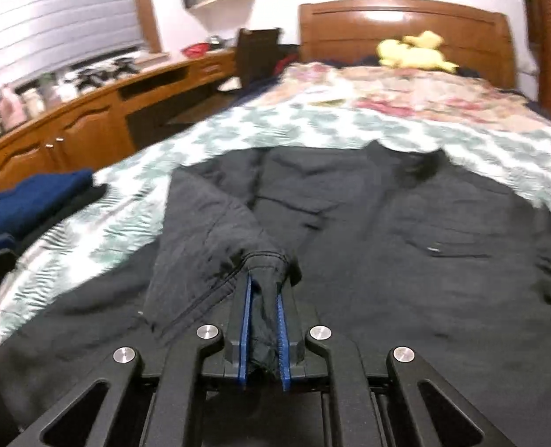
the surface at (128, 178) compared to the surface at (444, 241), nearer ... surface at (444, 241)
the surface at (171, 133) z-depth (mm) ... 1360
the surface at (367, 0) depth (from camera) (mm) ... 1204
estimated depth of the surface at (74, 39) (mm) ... 986
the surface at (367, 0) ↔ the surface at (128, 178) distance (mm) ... 1732
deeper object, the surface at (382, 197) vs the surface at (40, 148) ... surface at (40, 148)
